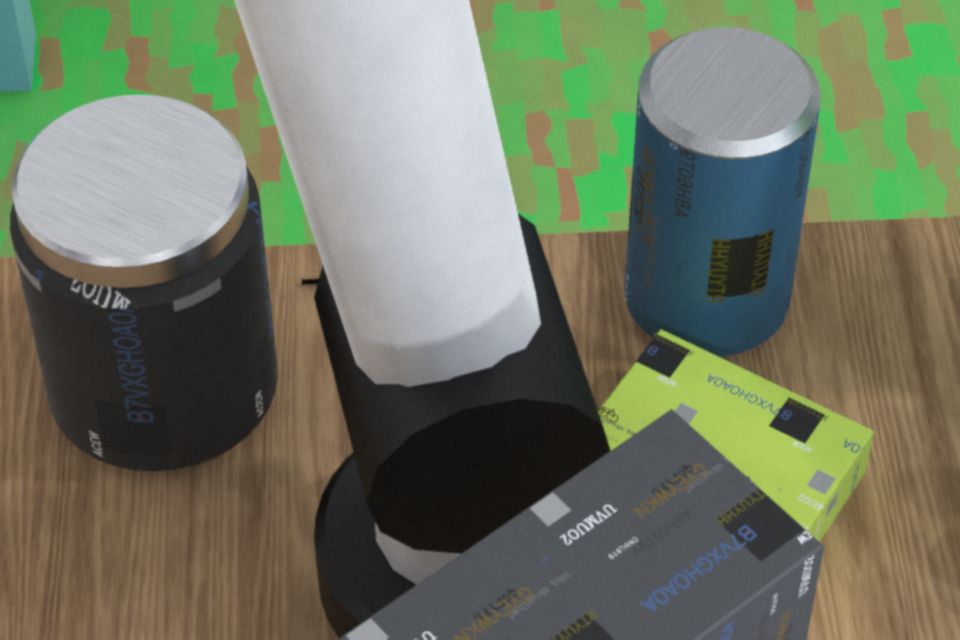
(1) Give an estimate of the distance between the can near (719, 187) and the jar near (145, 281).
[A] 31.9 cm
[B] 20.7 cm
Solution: B
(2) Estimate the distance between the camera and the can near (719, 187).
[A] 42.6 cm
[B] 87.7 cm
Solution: B
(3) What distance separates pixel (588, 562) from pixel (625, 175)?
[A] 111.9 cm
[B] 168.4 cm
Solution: B
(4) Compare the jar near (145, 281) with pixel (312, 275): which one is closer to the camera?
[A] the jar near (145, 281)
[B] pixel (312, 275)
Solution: A
